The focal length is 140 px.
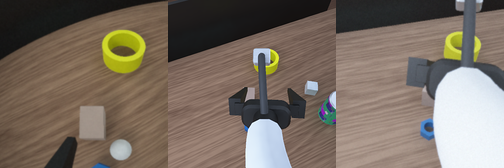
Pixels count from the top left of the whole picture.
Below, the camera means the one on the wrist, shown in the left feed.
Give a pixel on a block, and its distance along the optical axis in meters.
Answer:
(92, 123), 0.227 meters

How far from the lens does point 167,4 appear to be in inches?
16.89

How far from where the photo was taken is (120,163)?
0.765 feet

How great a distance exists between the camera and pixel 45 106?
320 millimetres

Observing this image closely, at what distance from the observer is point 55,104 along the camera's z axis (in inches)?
12.43

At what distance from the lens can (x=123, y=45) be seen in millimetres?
356

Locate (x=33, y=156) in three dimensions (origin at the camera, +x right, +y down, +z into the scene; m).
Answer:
(-0.123, 0.157, 0.272)

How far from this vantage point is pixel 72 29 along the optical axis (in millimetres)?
422

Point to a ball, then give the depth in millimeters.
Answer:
(120,149), 210 millimeters

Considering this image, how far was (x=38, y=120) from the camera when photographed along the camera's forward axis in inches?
12.12

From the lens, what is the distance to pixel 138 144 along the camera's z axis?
0.790ft
